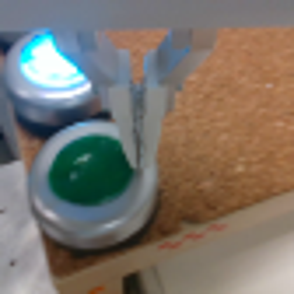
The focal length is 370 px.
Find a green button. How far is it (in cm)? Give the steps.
Pixel: (96, 169)
Edges: (50, 171), (131, 171)
Size in pixels = 131 - 50 = 81 px
Actual size ≈ 3.9 cm
Distance from the camera = focal length × actual size / size in pixels = 370 × 3.9 / 81 = 17.8 cm
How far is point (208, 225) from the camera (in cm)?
21.4
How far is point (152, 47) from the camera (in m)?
0.273
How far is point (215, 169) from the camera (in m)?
0.227
